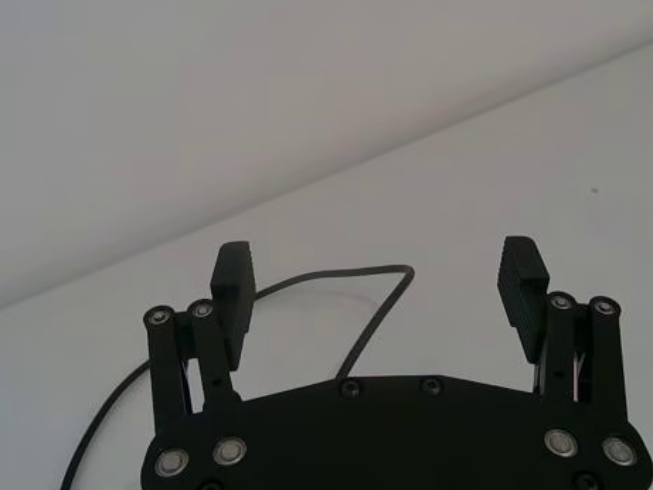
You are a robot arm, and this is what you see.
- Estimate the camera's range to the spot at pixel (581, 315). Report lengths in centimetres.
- 14.5 cm
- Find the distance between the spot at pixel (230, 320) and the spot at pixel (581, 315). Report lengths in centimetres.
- 9.5 cm
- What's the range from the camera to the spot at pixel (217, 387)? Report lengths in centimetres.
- 13.8 cm
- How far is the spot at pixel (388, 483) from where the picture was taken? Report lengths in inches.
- 4.0 in
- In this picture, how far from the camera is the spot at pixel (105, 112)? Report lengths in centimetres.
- 42.1 cm
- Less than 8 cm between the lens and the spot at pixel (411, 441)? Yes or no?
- no
